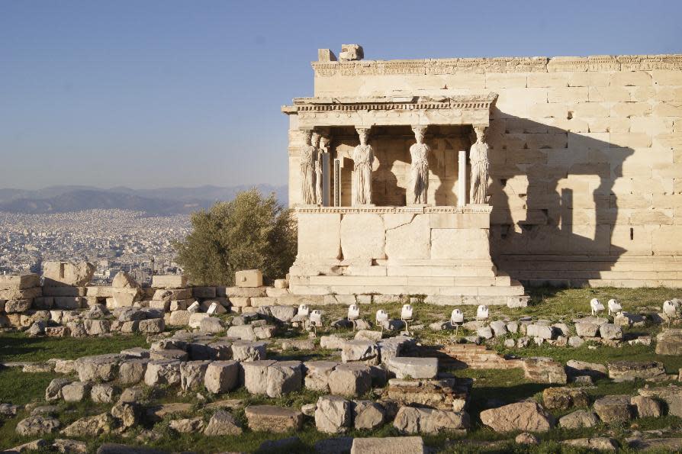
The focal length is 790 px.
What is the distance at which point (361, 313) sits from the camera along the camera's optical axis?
53.1 ft

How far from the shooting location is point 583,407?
897cm

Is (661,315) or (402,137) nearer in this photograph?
(661,315)

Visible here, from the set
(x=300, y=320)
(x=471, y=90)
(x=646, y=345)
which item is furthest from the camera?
(x=471, y=90)

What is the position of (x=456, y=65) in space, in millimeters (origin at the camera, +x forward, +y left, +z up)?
(22641, -3319, 4645)

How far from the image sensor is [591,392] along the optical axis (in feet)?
32.4

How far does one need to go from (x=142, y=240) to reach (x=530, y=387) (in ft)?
207

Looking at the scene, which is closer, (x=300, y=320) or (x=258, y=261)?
(x=300, y=320)

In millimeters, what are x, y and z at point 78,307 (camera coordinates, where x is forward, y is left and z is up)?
(18531, 6160, -1901)

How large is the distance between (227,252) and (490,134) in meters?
8.48

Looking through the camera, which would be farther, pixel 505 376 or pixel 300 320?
pixel 300 320

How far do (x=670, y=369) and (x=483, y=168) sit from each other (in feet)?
28.2

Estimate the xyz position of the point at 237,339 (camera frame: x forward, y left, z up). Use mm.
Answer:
(12586, 1650, -1802)

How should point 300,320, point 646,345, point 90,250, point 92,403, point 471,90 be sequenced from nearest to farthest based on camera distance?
1. point 92,403
2. point 646,345
3. point 300,320
4. point 471,90
5. point 90,250

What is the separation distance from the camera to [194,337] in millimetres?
13492

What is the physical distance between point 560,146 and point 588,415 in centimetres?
1479

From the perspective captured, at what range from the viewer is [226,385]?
963 cm

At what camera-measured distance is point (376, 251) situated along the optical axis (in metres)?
18.8

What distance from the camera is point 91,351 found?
13453 millimetres

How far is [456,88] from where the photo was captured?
22609mm

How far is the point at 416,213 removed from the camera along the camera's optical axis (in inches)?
734

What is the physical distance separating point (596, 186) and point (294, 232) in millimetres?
9395

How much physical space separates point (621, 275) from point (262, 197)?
12.1 metres
